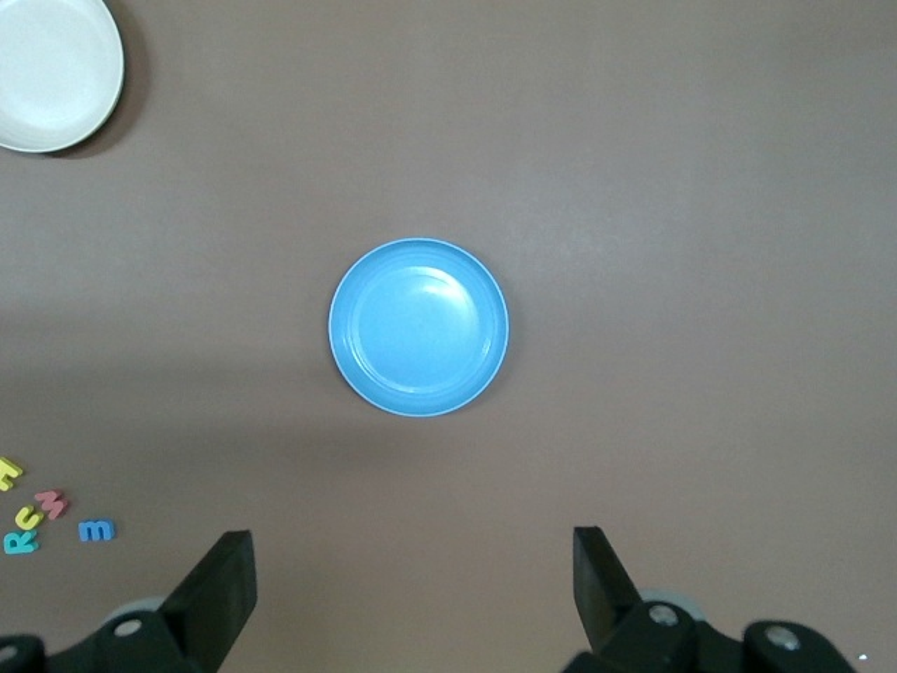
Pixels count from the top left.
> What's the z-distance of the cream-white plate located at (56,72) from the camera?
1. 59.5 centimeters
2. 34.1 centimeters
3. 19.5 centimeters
1.
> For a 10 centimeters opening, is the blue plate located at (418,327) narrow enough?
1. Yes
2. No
2.
